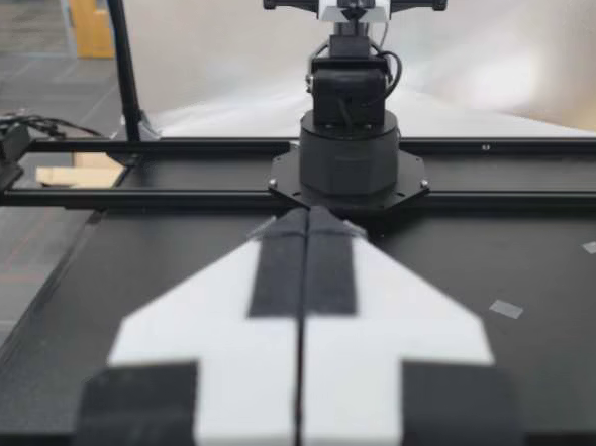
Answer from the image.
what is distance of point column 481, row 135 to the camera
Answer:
100.8 centimetres
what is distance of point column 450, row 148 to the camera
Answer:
97.5 centimetres
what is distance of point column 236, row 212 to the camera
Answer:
82.2 centimetres
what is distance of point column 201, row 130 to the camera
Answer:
102.8 centimetres
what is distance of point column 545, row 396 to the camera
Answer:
53.0 centimetres
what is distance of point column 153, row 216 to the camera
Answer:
82.0 centimetres
